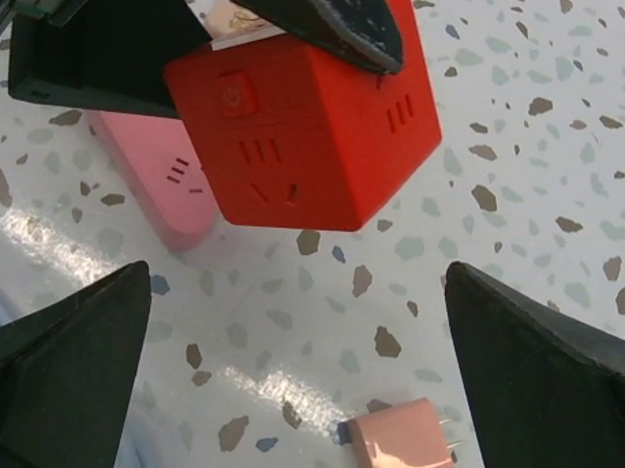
### Does the camera see the surface at (52, 236) at a greater distance than the surface at (351, 214)?
yes

### Which is the more distant of the surface at (553, 86) and the surface at (113, 34)?
Comparing how far the surface at (553, 86) and the surface at (113, 34) are from the camera, the farther is the surface at (553, 86).

### need distance the surface at (52, 236) to the surface at (351, 214)
distance from the surface at (52, 236) to the surface at (351, 214) is roughly 229 mm

### How far into the scene is the surface at (307, 266), counting from the camera?
The surface at (307, 266) has a depth from the camera of 332 mm.

### Let me know whether the surface at (385, 133) is farther from the camera than 200 mm.
no

### I want to know how far the surface at (496, 310) is from the camera.
In this image, the depth of the surface at (496, 310) is roughly 112 mm.

